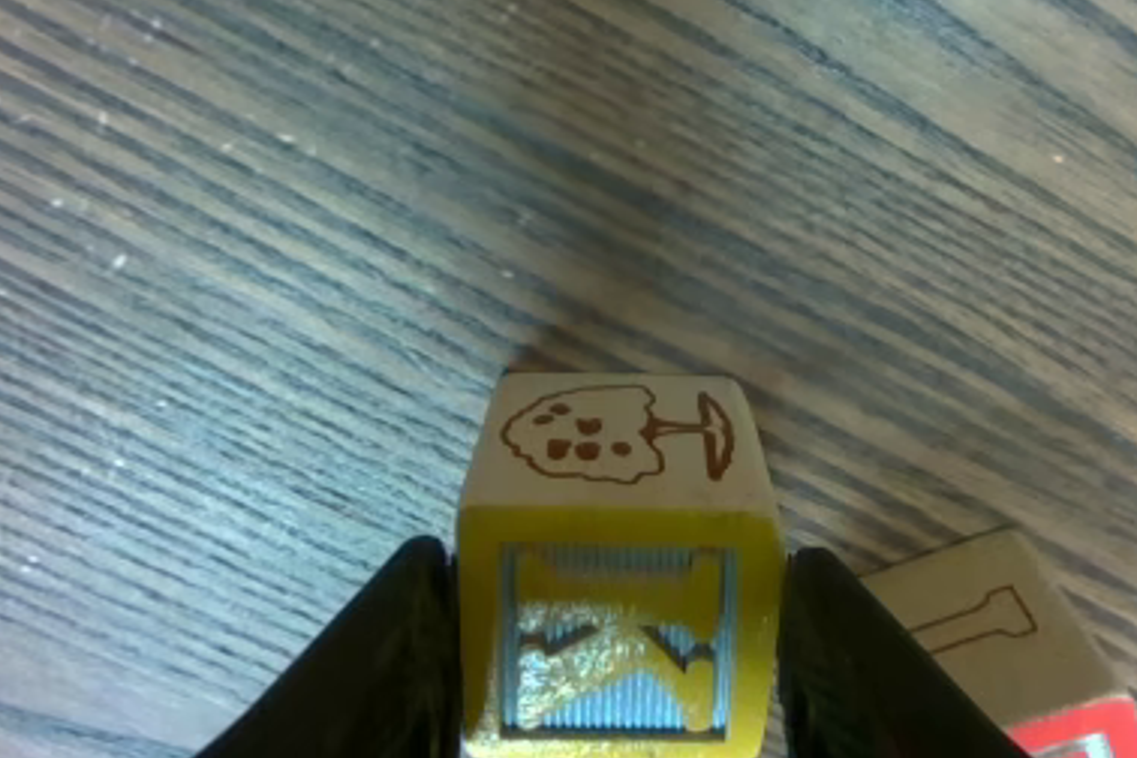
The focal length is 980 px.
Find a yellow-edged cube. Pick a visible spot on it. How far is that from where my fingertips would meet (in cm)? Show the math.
Where the fingertips would meet: pixel (642, 595), depth ~ 9.5 cm
Yellow-edged cube: pixel (624, 554), depth ~ 8.9 cm
Ahead = object depth - fingertip depth = 8.9 - 9.5 = -0.6 cm
Right of the fingertips ~ -0.2 cm
Down from the fingertips ~ -0.6 cm
Straight-line distance = sqrt(ahead**2 + right**2 + down**2) = sqrt((-0.6)**2 + (-0.2)**2 + (-0.6)**2) = 0.9 cm
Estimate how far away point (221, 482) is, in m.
0.122
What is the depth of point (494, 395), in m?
0.113
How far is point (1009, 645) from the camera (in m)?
0.108
